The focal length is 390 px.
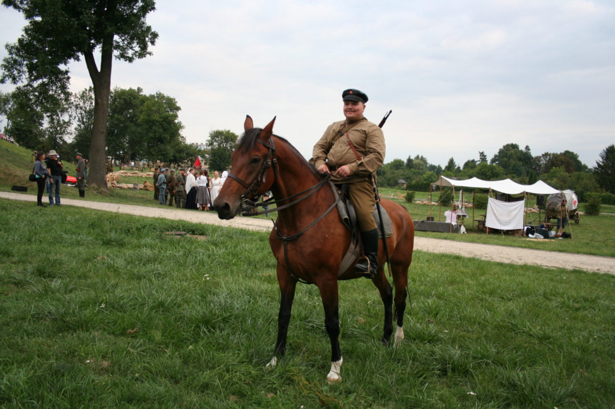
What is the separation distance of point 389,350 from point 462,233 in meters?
17.8

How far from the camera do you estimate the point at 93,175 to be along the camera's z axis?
22.8 metres

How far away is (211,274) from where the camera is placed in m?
7.00

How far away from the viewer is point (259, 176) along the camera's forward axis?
3.69m

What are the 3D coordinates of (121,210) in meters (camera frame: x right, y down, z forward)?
(-7.55, 0.26, 15.84)

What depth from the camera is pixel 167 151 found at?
60.9 m

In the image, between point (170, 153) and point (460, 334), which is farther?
point (170, 153)

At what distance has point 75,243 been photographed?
810cm

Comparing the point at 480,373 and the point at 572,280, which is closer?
the point at 480,373

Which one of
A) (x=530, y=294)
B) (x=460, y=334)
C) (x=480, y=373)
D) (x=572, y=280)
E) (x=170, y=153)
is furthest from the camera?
(x=170, y=153)

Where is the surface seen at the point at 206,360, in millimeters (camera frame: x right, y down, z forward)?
(-1024, 1576, 3943)

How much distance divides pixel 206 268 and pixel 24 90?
74.7 ft

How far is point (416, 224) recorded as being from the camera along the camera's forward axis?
2066cm

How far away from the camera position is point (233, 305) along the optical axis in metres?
5.24

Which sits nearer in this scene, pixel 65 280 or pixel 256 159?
pixel 256 159

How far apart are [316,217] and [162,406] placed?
7.10ft

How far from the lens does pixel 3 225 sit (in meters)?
8.77

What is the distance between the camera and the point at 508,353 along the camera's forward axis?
4.59 m

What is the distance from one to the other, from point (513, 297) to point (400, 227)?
326 centimetres

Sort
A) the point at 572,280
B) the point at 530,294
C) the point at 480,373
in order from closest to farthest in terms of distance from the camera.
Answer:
the point at 480,373
the point at 530,294
the point at 572,280

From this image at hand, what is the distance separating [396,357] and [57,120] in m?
66.4

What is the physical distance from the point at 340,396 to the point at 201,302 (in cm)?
244

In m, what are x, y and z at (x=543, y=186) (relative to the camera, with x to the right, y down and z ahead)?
(14.01, -1.09, 23.11)
